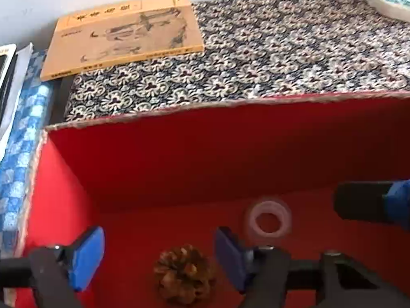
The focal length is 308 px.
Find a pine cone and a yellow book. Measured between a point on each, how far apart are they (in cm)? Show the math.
Pine cone: at (185, 274), depth ~ 20.8 cm
Yellow book: at (124, 36), depth ~ 44.4 cm
Offset in the image plane ~ 27.9 cm
Depth offset = 44.4 - 20.8 = 23.6 cm
Straight-line distance = sqrt(offset in the image plane**2 + depth offset**2) = sqrt(27.9**2 + 23.6**2) = 36.5 cm
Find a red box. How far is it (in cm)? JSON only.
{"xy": [236, 147], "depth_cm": 20.7}
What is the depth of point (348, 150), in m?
0.210
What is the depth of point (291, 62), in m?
0.378
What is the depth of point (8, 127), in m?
0.398
